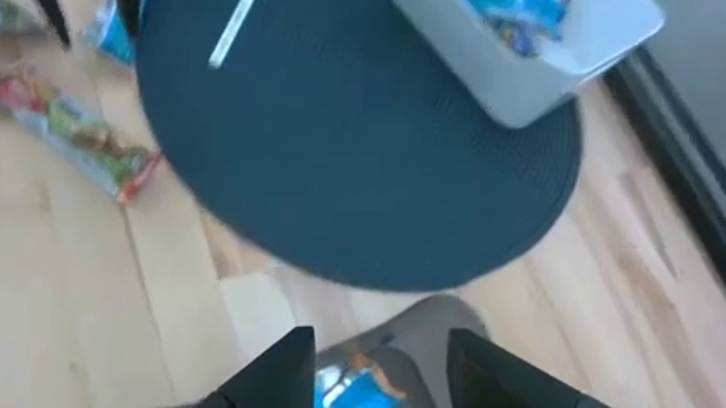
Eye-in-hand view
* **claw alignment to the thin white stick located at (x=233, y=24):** 9 centimetres to the left / 9 centimetres up
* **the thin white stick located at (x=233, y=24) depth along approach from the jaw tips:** 36 centimetres
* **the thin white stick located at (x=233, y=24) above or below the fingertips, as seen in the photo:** above
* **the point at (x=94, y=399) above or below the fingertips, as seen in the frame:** below
